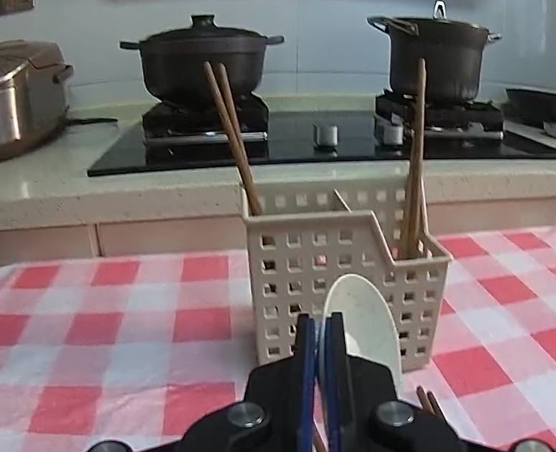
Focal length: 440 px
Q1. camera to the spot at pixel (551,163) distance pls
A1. 0.620 m

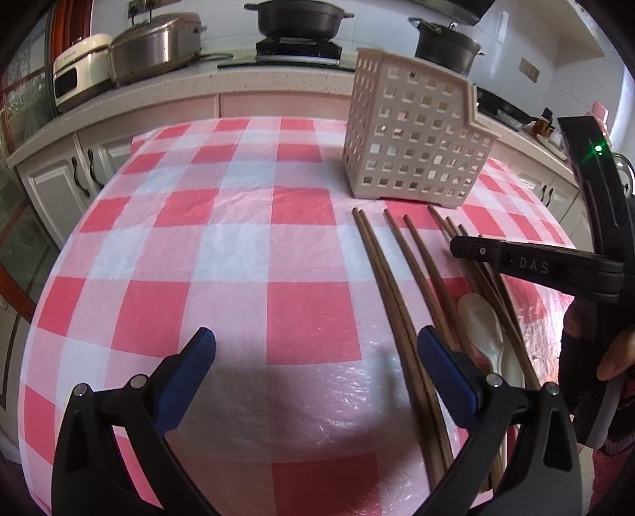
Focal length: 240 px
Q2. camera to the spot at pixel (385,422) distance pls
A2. 0.112 m

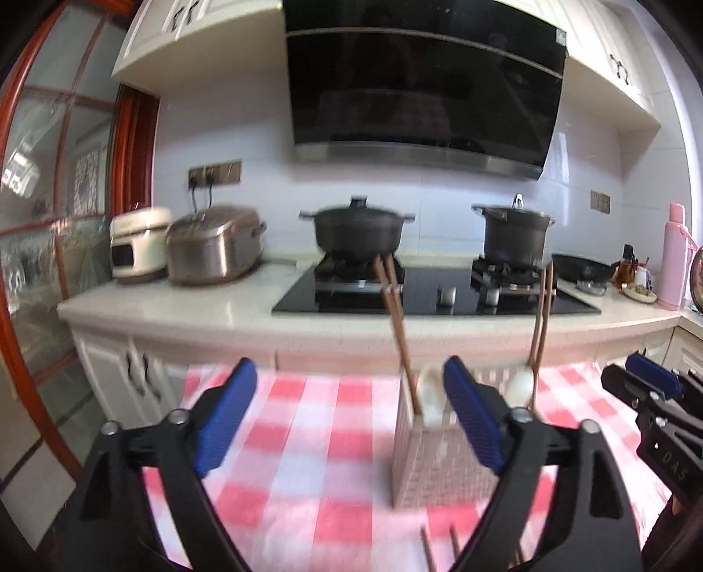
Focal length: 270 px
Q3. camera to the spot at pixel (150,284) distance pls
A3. 0.697 m

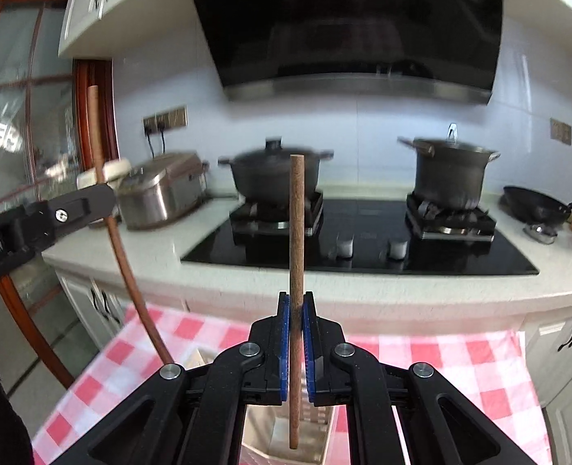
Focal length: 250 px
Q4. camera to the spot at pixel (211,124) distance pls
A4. 0.910 m

